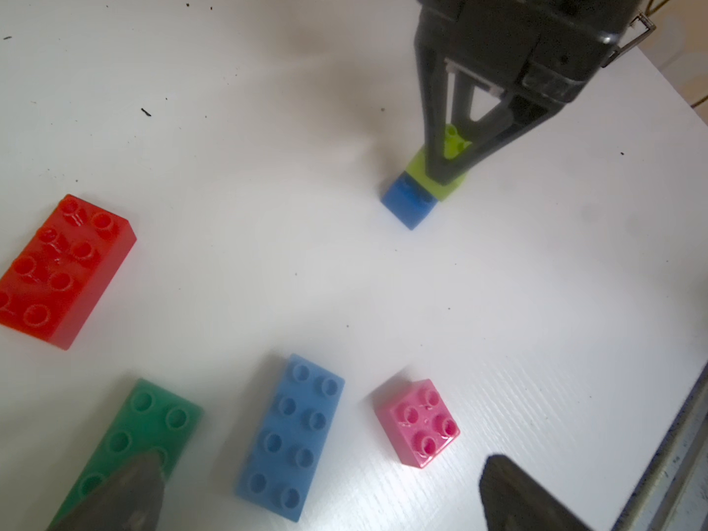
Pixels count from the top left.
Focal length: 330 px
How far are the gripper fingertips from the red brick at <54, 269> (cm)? Around 14.7 centimeters, I'd say.
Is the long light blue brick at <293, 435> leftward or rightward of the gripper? The answer is left.
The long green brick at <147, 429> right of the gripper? nope
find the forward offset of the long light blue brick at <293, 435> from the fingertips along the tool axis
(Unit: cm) 4.6 centimeters in the pointing direction.
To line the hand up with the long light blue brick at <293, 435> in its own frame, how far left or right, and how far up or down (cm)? You'd move 1.3 centimeters to the left and 4.1 centimeters down.
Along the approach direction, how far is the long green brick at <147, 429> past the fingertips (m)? Close to 0.036 meters.
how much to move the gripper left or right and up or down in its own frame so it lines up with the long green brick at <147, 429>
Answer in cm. To line the gripper up with the long green brick at <147, 429> in its own frame, it should move 7.4 centimeters to the left and 2.6 centimeters down.
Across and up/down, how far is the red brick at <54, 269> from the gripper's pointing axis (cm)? To line the gripper up with the red brick at <54, 269> in its own frame, it should move 12.3 centimeters to the left and 2.5 centimeters up.
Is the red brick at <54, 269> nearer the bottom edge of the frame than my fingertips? Nope.
